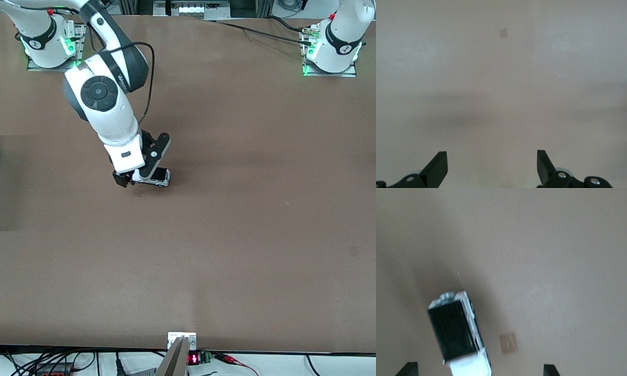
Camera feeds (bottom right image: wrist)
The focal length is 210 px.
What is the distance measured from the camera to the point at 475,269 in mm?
300

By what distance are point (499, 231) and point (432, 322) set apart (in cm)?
15.1

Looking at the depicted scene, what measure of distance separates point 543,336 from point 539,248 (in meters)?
0.13

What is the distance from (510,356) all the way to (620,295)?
7.14 inches

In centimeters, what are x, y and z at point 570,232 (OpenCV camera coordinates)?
(9.6, -6.9, 30.4)

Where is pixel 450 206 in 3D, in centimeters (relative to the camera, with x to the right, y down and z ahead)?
(-7.0, -10.4, 29.7)

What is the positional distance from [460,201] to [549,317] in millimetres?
206

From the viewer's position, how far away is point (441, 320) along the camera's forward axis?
25.2 cm

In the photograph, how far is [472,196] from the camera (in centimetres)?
29.8

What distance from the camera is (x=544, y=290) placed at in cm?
30.4

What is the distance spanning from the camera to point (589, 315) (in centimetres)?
30.6

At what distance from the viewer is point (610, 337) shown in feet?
1.01

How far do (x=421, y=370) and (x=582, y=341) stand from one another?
0.773 ft

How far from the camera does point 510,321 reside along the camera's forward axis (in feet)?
0.99

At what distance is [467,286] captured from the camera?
11.81 inches

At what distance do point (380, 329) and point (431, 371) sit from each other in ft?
0.31

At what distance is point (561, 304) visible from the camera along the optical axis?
30.5 centimetres

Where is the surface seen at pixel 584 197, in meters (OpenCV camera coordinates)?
(0.115, -0.118, 0.304)
